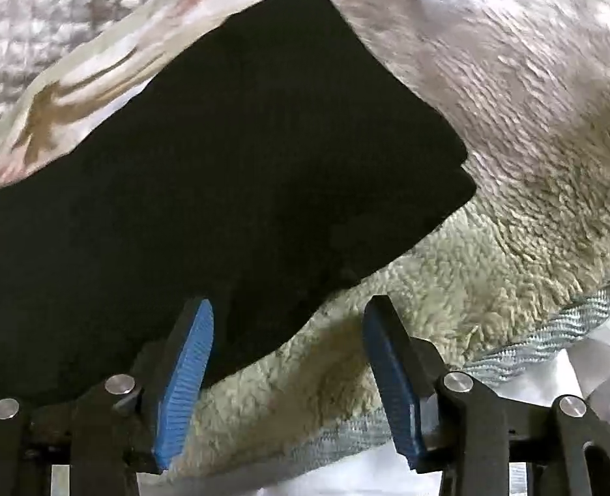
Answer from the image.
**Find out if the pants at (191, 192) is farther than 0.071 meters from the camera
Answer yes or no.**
Yes

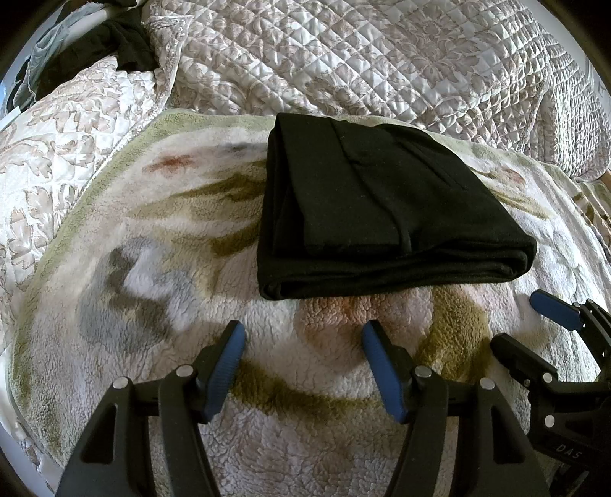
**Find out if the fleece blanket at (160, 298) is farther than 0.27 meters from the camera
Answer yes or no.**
No

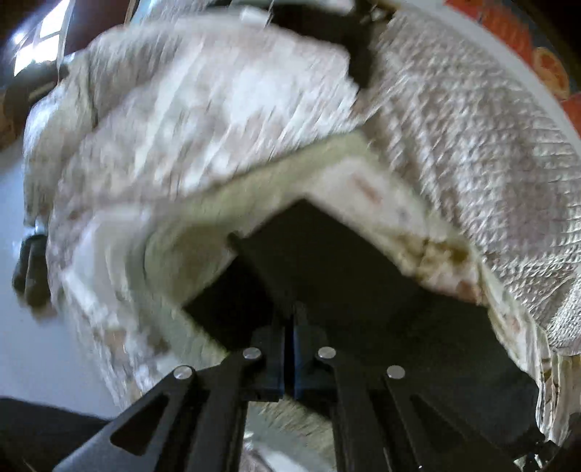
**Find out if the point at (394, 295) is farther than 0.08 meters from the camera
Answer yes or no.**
Yes

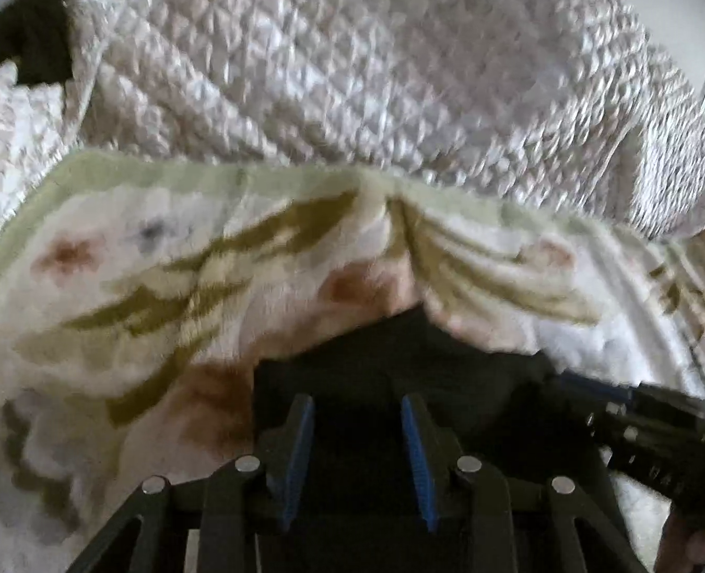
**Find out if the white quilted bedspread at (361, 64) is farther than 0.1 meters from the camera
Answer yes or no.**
Yes

